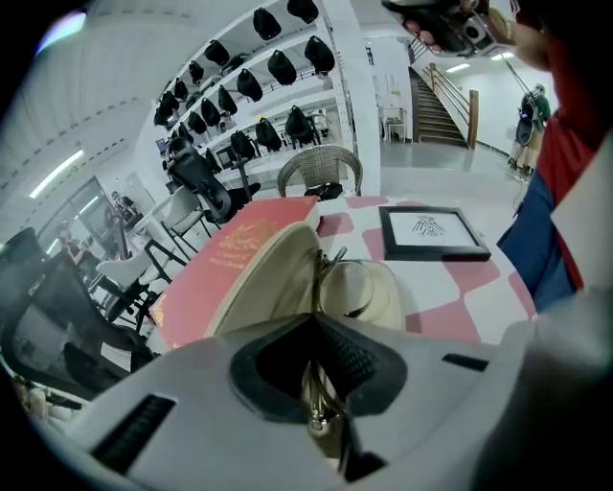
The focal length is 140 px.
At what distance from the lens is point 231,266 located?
16.6 centimetres

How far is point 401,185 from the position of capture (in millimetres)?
1462

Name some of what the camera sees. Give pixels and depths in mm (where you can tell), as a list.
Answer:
- glasses case [279, 283]
- red book [225, 273]: 158 mm
- pink-and-white checked bench [479, 289]

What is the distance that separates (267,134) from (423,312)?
4.002ft

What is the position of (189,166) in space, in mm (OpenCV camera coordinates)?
(-948, -609, 859)

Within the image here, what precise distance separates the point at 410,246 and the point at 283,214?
189 millimetres

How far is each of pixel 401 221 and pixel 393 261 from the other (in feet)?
0.251

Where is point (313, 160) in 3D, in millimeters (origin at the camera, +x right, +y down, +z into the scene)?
(29, -596, 950)

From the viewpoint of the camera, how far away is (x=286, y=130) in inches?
32.41

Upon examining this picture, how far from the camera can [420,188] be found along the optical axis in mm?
1414

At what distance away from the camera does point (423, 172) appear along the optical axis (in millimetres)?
1283

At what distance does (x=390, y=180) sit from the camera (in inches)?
57.52

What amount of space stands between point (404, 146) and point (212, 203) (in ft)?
10.122

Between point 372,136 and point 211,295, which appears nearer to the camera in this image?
point 211,295

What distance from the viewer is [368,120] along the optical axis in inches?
40.09

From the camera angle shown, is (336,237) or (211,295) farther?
(336,237)

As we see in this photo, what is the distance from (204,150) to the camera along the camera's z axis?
114.1 cm

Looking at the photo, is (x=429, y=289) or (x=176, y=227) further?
(x=176, y=227)
